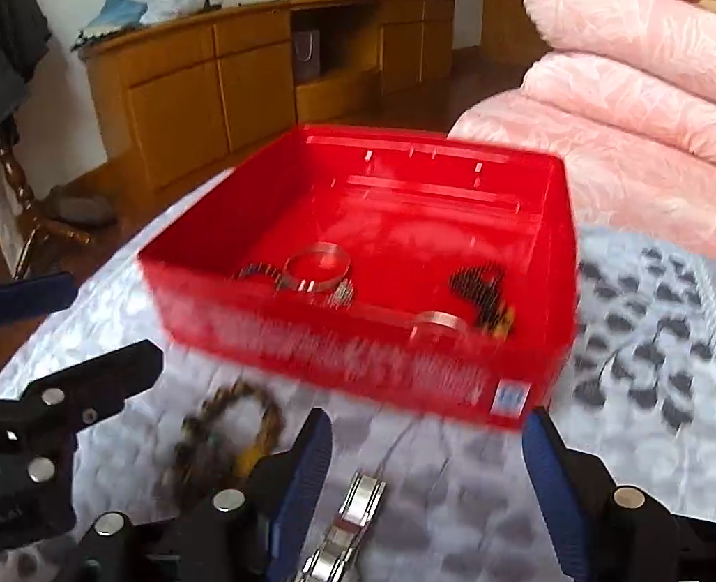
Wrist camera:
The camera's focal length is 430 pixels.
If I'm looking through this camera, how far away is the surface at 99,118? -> 148.3 centimeters
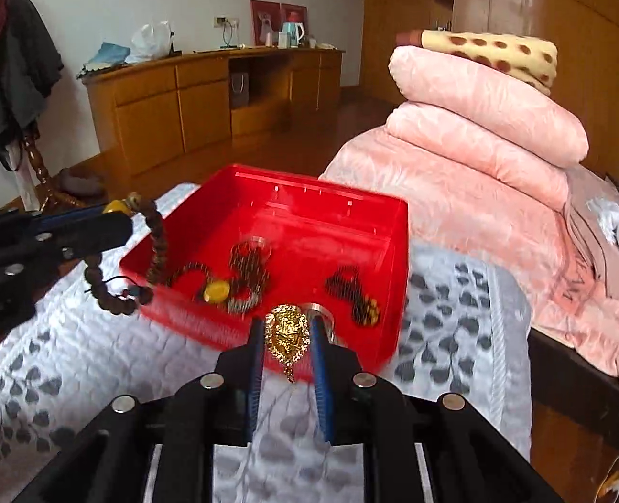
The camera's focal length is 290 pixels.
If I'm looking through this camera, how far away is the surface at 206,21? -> 156.1 centimeters
